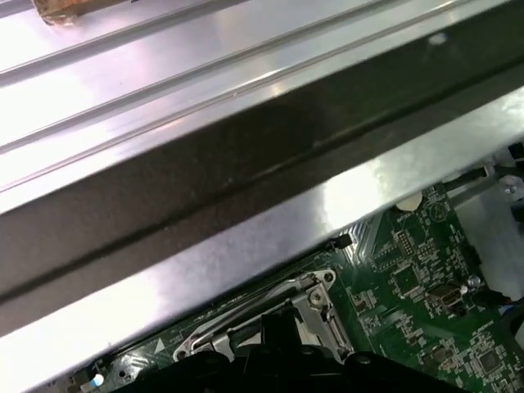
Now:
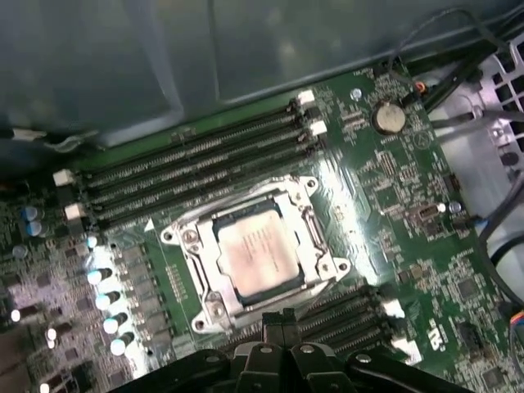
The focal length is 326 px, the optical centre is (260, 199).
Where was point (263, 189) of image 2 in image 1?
[278, 291]
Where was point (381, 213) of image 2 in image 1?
[402, 297]
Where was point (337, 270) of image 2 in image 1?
hidden
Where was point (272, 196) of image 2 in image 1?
[289, 300]
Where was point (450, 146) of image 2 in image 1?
[464, 208]
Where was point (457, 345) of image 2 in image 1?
out of view
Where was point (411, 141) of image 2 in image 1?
[427, 215]
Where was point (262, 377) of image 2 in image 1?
on the gripper
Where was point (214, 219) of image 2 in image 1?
[229, 333]
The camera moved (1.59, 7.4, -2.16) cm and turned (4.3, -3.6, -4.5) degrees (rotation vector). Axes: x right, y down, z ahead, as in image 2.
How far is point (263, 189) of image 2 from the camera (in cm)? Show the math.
In image 1: (278, 291)
Lens distortion: small
With the camera's turn undone = (278, 291) rotated by (-4.3, 3.6, 4.5) degrees = (291, 321)
Disparity in y = 321 - 189 = 132 px
Pixels from centre = 321 - 199 = 122 px
Depth = (focal length * move down - pixels from centre * move ahead) / disparity = (326 * 7.4 - 122 * (-2.16)) / 132 = (2412.4 - (-263.52)) / 132 = 2675.92 / 132 = 20.3 cm
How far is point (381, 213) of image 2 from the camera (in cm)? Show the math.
In image 1: (402, 297)
Lens distortion: small
With the camera's turn undone = (402, 297) rotated by (-4.3, 3.6, 4.5) degrees = (422, 340)
Disparity in y = 340 - 213 = 127 px
Pixels from centre = 340 - 199 = 141 px
Depth = (focal length * move down - pixels from centre * move ahead) / disparity = (326 * 7.4 - 141 * (-2.16)) / 127 = (2412.4 - (-304.56)) / 127 = 2716.96 / 127 = 21.4 cm
